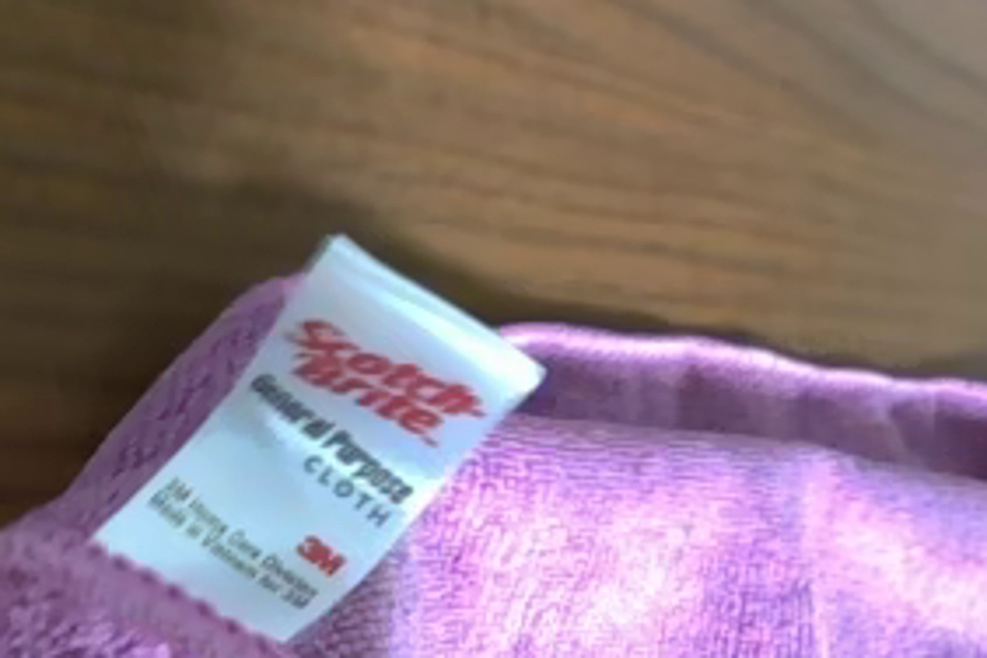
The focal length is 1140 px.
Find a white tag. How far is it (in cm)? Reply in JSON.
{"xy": [383, 383], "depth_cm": 13.6}
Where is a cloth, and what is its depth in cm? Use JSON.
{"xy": [778, 631], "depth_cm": 20.4}
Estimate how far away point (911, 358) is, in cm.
26.3
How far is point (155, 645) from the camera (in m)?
0.13
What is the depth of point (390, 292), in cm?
14.1
